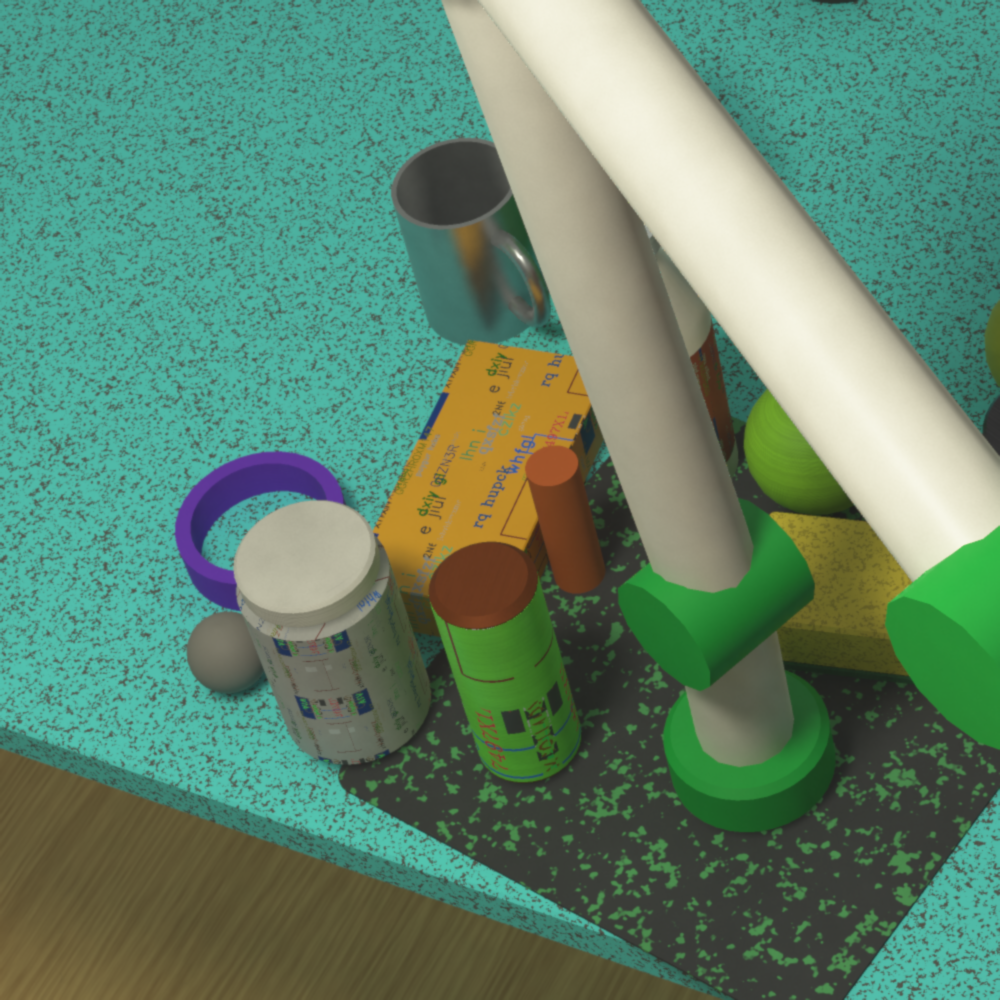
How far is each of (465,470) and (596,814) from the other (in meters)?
0.218

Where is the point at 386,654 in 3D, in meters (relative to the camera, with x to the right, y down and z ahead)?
(-0.056, 0.076, 1.600)

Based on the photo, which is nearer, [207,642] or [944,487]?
[944,487]

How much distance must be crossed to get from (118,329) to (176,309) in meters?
0.036

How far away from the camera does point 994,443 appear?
61.70 inches

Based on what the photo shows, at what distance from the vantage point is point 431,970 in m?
2.522

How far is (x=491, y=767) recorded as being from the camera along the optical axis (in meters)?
1.622

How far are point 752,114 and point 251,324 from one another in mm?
321

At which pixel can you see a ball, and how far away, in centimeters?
(223,653), 167.0 centimeters

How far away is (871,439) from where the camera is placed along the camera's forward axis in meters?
1.068

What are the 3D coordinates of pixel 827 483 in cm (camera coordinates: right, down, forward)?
(16.8, -0.8, 165.8)

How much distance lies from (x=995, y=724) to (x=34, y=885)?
171.4 centimetres

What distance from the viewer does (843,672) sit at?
1.628m

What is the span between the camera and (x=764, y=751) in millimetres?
1558

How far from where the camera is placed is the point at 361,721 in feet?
5.315

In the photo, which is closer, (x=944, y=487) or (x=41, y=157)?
(x=944, y=487)

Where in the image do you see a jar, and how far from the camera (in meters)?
(331, 632), 1.568 meters

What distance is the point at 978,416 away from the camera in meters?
1.729

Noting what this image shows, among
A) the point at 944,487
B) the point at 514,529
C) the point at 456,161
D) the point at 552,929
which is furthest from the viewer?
the point at 456,161
